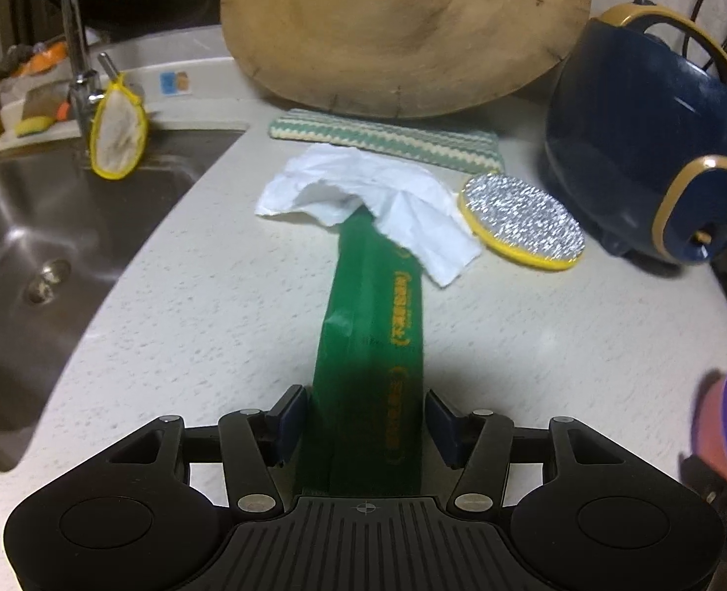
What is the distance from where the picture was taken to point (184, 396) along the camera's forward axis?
0.161 meters

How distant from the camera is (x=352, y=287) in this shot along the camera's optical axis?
0.199 meters

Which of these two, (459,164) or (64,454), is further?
(459,164)

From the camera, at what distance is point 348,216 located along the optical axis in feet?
0.815

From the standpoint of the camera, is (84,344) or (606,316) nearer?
(84,344)

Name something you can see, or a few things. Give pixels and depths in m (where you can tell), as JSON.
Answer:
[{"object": "round glittery scrubber", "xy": [521, 219], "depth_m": 0.254}, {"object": "steel sink", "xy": [33, 257]}, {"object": "long green wrapper", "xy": [370, 346], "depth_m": 0.169}, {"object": "crumpled white tissue", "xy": [373, 204], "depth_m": 0.246}, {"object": "striped cloth", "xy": [387, 138], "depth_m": 0.318}]

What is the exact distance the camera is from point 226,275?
0.216 m

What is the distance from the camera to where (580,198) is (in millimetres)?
266

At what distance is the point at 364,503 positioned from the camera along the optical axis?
60 millimetres

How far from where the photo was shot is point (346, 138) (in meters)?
0.326

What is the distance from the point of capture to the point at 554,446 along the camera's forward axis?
72 millimetres

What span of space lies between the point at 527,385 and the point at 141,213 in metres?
0.452

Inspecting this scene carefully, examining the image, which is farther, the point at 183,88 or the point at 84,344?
the point at 183,88

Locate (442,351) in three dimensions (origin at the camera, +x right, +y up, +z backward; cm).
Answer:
(4.2, -3.0, -19.2)

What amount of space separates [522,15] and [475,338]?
1.010ft

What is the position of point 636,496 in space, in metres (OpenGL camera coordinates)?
(0.053, -0.039, -0.049)

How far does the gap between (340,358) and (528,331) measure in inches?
4.62

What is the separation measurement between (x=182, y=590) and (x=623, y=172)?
306 mm
